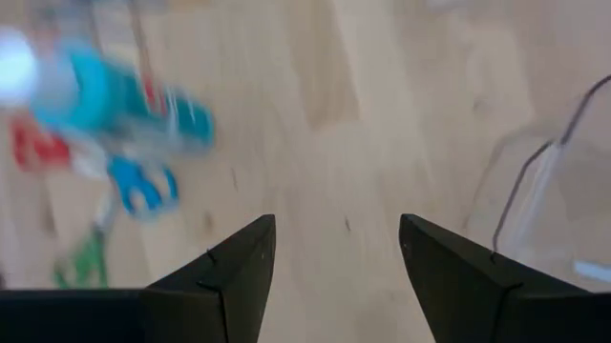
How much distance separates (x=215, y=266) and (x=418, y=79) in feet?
0.836

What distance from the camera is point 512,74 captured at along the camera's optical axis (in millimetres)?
258

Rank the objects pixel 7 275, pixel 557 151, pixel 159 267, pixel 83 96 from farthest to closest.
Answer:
pixel 7 275 → pixel 159 267 → pixel 557 151 → pixel 83 96

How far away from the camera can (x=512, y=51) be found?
25.8 cm

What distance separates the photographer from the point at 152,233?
302 mm

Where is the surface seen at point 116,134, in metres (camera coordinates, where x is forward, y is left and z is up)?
(0.182, 0.113, 0.023)

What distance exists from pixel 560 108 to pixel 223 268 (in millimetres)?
301

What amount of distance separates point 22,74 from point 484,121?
304 millimetres

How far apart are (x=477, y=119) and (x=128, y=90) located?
262 mm

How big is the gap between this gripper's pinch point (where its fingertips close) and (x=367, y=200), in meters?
0.168

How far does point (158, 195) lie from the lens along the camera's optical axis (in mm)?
300

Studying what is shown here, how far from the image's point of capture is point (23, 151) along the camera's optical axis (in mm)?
328

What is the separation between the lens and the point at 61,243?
0.318m

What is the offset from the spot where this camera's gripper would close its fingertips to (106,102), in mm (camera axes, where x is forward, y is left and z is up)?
(55, 119, 57)

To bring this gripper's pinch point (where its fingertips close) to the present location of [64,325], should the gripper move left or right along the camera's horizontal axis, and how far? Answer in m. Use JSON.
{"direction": "left", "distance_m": 0.039}

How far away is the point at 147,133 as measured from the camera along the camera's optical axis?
0.203 metres

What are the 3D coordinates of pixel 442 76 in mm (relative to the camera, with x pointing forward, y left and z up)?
(266, -117, 84)

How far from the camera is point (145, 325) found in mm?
36

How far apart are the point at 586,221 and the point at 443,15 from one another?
0.677 feet

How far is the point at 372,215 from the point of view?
10.65 inches

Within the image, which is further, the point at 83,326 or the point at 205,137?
the point at 205,137

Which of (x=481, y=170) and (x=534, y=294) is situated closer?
(x=534, y=294)

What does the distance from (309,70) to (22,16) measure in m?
0.326

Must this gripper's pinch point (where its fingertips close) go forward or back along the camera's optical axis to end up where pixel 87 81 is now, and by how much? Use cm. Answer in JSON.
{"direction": "forward", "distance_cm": 5.1}

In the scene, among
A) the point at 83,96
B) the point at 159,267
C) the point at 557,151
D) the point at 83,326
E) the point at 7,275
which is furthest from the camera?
the point at 7,275

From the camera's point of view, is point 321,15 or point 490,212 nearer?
point 490,212

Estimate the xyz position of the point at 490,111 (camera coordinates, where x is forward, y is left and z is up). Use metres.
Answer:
(0.259, -0.155, 0.052)
